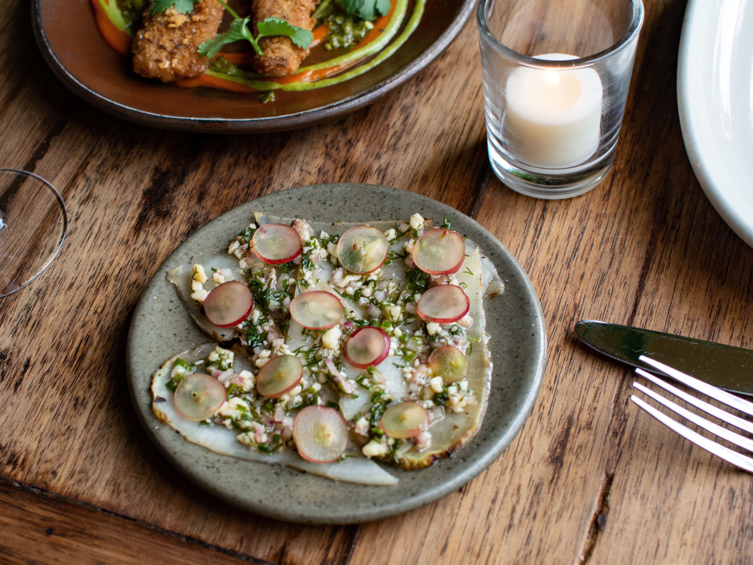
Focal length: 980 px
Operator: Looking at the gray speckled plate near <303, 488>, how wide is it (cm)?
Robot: I'd put it at 16.2 cm.
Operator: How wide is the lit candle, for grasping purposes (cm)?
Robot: That'd be about 4.0 cm.
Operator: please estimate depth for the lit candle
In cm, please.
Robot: 40.9 cm, roughly.
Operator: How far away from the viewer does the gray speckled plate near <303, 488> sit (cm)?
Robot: Looks like 36.1 cm.
